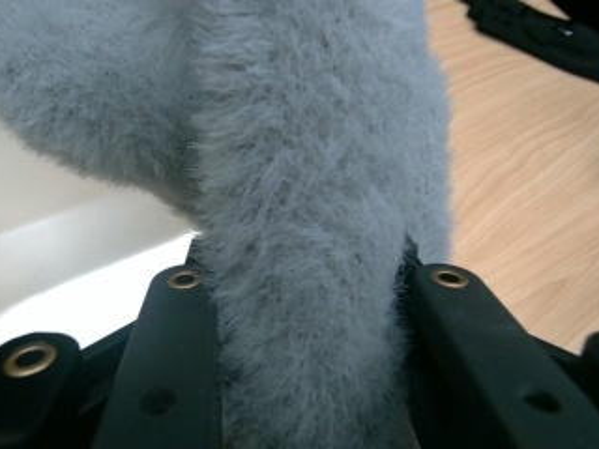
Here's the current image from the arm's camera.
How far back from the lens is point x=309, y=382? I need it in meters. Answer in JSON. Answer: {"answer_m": 0.072}
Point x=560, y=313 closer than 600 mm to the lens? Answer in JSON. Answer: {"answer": true}
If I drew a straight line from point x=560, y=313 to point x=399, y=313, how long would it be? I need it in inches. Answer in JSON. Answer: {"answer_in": 14.3}
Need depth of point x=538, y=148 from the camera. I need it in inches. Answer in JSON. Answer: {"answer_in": 18.2}
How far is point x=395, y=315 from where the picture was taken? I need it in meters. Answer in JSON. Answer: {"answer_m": 0.080}
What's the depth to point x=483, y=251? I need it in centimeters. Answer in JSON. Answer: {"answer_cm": 38.1}
